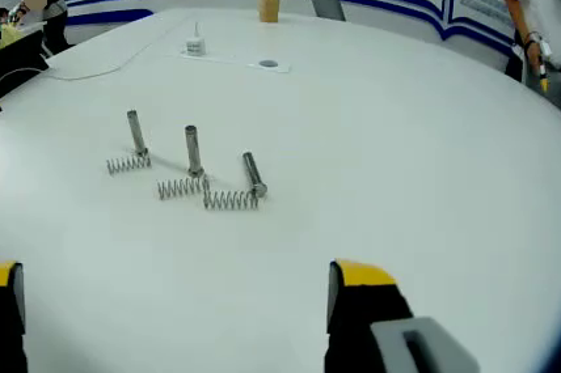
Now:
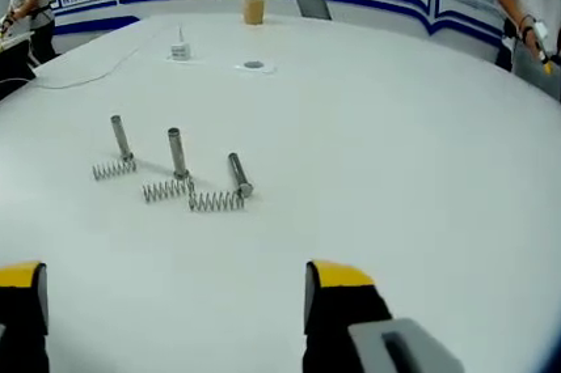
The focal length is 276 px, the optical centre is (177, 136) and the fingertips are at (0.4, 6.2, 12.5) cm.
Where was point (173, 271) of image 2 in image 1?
[186, 269]
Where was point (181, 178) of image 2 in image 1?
[196, 176]
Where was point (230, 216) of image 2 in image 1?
[243, 215]
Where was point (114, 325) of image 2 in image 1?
[122, 321]
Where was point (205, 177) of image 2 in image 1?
[219, 175]
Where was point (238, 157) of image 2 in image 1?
[252, 156]
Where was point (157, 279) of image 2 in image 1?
[169, 276]
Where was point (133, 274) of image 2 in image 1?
[144, 271]
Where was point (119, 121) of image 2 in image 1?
[135, 115]
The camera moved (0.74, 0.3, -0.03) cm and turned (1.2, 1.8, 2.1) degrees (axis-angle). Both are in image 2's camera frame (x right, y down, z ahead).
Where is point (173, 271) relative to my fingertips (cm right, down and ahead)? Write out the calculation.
Same point in image 1: (186, 269)
Lens distortion: too large to triangulate
Depth by eye ≈ 20.2 cm
Right of the camera ≈ -0.3 cm
Down from the camera ≈ 10.8 cm
Offset = (right, down, depth) - fingertips = (-0.3, 10.8, 20.2) - (0.4, 6.2, 12.5) = (-0.7, 4.6, 7.7) cm
Between the fingers? no
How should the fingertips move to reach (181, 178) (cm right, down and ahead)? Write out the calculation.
Same point in image 1: (196, 176)
Lens distortion: small
Without the rotation = (196, 176) rotated by (-1.2, -1.8, -2.1) degrees = (189, 181)
Disparity in x = 189 - 181 = 8 px, too small to triangulate
Depth by eye ≈ 29.3 cm
Right of the camera = (x - centre x) * depth / focal length = (181 - 177) * 29.3 / 276 = 0.4 cm
Down from the camera = (y - centre y) * depth / focal length = (178 - 136) * 29.3 / 276 = 4.5 cm
Offset = (right, down, depth) - fingertips = (0.4, 4.5, 29.3) - (0.4, 6.2, 12.5) = (0.0, -1.7, 16.8) cm
Between the fingers? no
